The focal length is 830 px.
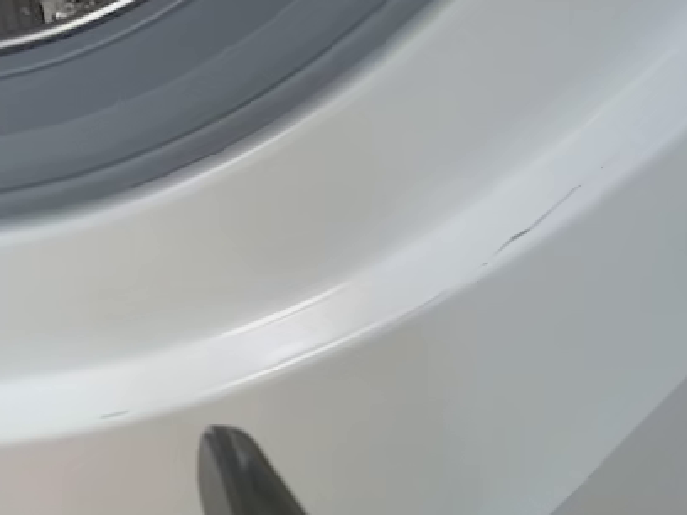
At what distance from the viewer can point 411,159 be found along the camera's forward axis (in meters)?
0.247

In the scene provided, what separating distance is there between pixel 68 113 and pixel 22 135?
15mm

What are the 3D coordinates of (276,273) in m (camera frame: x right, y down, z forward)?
(-0.020, 0.005, 0.261)

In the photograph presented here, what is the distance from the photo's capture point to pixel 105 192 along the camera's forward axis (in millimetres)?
219

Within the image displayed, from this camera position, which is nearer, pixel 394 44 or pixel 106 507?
pixel 394 44

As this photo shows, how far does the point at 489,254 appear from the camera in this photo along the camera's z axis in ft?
0.865

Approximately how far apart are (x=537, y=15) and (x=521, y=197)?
0.053 m

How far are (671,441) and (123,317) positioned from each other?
567 millimetres

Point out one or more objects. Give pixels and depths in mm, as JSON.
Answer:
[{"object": "gasket", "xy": [63, 169], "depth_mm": 214}]

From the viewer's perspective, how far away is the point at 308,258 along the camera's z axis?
261 millimetres

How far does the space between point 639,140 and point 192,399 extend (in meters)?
0.145

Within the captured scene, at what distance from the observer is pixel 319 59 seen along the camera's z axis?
212 mm

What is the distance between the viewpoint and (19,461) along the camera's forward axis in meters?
0.262

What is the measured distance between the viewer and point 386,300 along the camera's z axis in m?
0.269

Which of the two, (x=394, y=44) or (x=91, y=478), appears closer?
(x=394, y=44)

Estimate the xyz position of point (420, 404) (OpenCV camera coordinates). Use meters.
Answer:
(0.025, 0.052, 0.305)

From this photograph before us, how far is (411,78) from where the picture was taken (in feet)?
0.755
